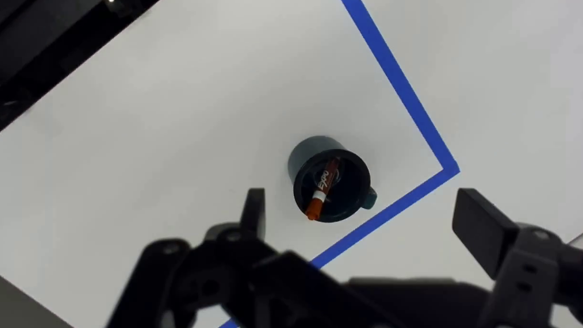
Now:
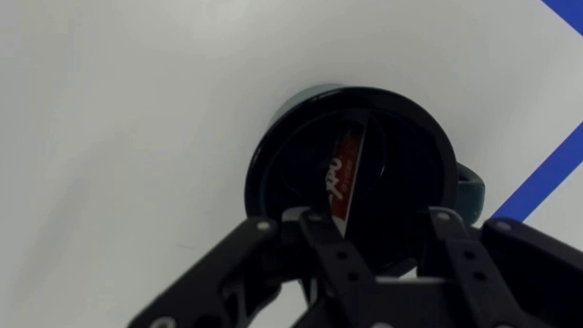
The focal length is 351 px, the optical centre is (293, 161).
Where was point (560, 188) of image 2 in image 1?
[403, 211]
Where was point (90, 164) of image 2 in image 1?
[199, 140]
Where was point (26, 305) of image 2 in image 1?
[129, 202]
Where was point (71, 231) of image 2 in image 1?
[173, 169]
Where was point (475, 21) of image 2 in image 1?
[387, 130]
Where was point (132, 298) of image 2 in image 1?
[188, 212]
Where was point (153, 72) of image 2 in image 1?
[247, 108]
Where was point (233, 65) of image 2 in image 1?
[284, 116]
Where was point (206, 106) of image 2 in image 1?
[265, 130]
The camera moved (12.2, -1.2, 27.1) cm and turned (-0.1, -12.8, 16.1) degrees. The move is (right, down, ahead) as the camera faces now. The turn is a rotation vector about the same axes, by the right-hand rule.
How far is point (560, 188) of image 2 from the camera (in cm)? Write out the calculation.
Match in image 1: (403, 211)
Lens distortion: small
Without the rotation = (403, 211) rotated by (0.1, 12.8, -16.1) degrees = (507, 168)
Parallax in x = 507 - 560 = -53 px
Pixels from centre = 507 - 293 = 214 px
Depth = (focal length * move right - pixels from centre * move ahead) / parallax = (351 * 12.2 - 214 * 27.1) / (-53) = (4282.2 - 5799.4) / (-53) = -1517.2 / (-53) = 28.6 cm
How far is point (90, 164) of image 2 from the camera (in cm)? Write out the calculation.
Match in image 1: (199, 140)
Lens distortion: small
Without the rotation = (199, 140) rotated by (0.1, 12.8, -16.1) degrees = (276, 155)
Parallax in x = 276 - 90 = 186 px
Pixels from centre = 276 - 293 = -17 px
Depth = (focal length * move right - pixels from centre * move ahead) / parallax = (351 * 12.2 - (-17) * 27.1) / 186 = (4282.2 - (-460.7)) / 186 = 4742.9 / 186 = 25.5 cm
